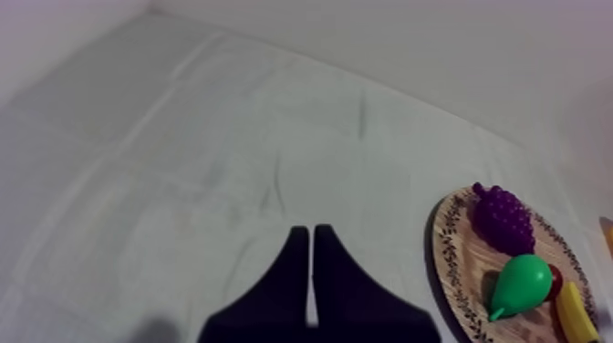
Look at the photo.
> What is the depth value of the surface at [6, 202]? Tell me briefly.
Maybe 0.277 meters.
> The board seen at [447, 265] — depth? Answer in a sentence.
It's roughly 0.356 meters from the lens.
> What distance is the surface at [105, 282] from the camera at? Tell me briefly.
Roughly 0.264 meters from the viewpoint.
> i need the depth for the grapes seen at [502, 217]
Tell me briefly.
Roughly 0.383 meters.
